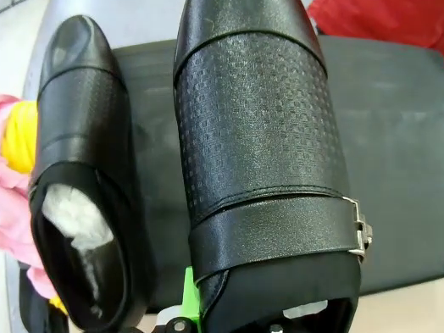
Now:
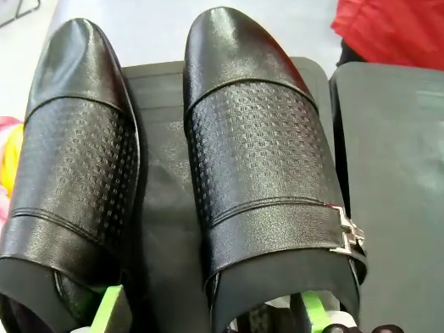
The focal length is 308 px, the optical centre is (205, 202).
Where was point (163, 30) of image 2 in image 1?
[155, 16]
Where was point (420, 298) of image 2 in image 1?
hidden
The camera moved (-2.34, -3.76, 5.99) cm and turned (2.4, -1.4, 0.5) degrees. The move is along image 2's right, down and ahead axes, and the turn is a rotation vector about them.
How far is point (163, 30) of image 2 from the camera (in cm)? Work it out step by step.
Match in image 1: (155, 16)
Lens distortion: too large to triangulate
Estimated depth ≈ 147.1 cm
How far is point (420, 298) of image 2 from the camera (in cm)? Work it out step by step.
Match in image 1: hidden, so can't triangulate
Estimated depth ≈ 20.1 cm
